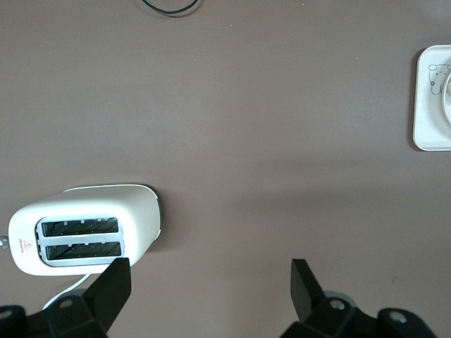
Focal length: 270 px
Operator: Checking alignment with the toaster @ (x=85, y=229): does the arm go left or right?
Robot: Should be left.
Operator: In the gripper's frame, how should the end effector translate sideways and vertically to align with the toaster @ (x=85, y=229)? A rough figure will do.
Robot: The gripper should go 24 cm left and 6 cm down.
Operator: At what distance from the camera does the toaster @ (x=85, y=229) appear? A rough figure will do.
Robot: About 47 cm.
